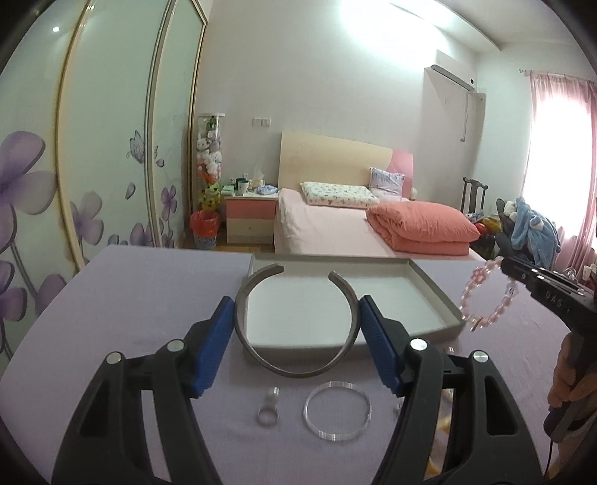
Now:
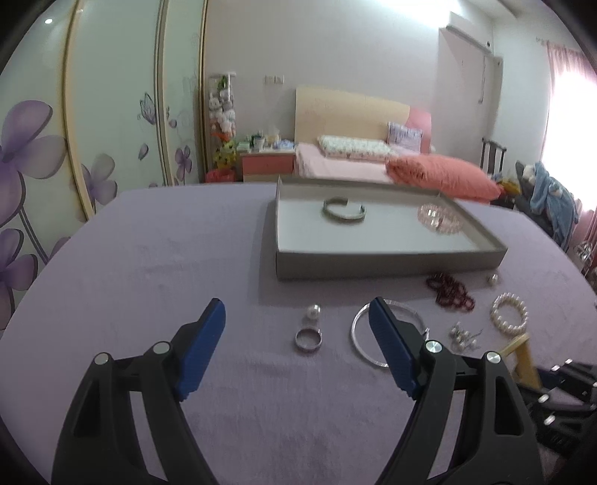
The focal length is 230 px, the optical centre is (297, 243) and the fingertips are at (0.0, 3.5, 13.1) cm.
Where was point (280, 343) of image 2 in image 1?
[246, 416]
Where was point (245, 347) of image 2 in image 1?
[219, 418]
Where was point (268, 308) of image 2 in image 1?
[237, 387]
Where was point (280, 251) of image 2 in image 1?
[247, 341]
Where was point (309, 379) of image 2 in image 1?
[268, 445]
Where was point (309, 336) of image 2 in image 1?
[269, 414]
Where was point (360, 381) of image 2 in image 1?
[309, 448]
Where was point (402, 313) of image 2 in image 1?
[351, 393]
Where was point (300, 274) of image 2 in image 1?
[265, 358]
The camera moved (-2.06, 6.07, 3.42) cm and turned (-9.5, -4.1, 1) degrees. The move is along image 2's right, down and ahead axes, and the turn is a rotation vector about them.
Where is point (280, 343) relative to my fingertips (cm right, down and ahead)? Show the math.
Same point in image 1: (246, 416)
Lens distortion: too large to triangulate
Depth by eye: about 16.6 cm
Right of the camera: about -1.3 cm
Down from the camera: about 7.7 cm
From the fingertips = (right, down, depth) - fingertips = (-1.3, 7.7, 16.6) - (0.0, 3.5, 13.1) = (-1.3, 4.2, 3.5) cm
Between the fingers? no
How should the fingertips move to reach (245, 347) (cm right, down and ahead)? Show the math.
Same point in image 1: (219, 418)
Lens distortion: too large to triangulate
Depth by eye: about 16.1 cm
Right of the camera: about -4.0 cm
Down from the camera: about 8.0 cm
From the fingertips = (right, down, depth) - fingertips = (-4.0, 8.0, 16.1) - (0.0, 3.5, 13.1) = (-4.0, 4.5, 3.0) cm
Between the fingers? no
